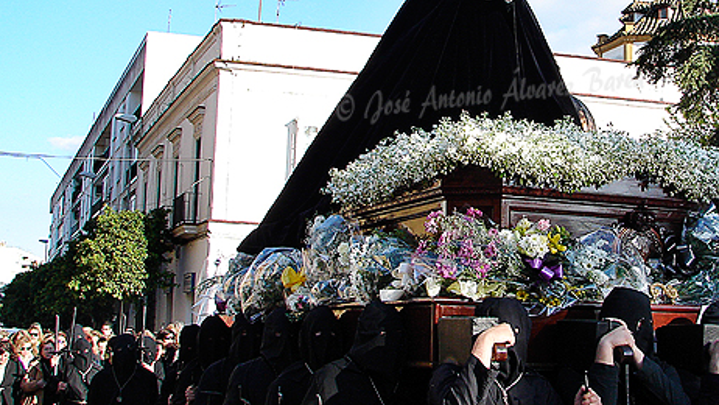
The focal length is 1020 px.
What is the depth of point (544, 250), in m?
5.020
